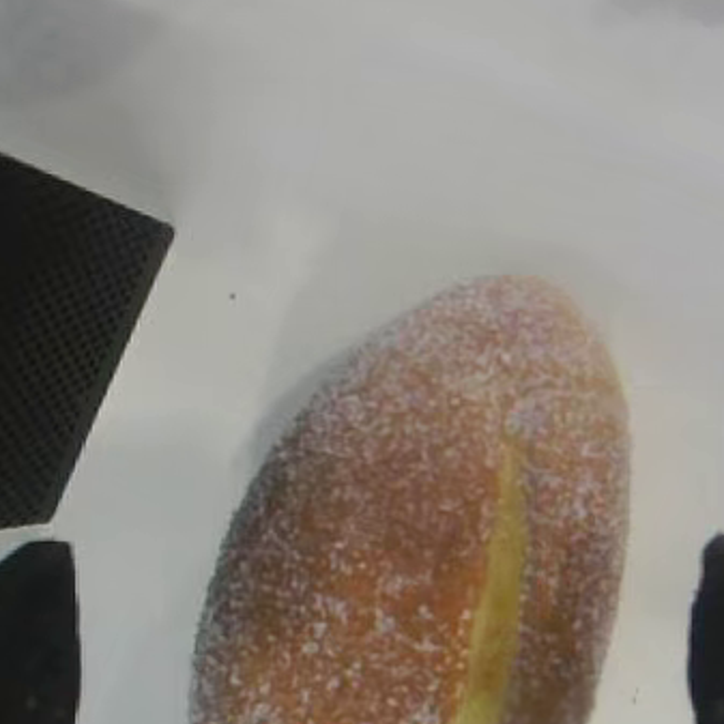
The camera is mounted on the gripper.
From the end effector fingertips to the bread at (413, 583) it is 27 millimetres.
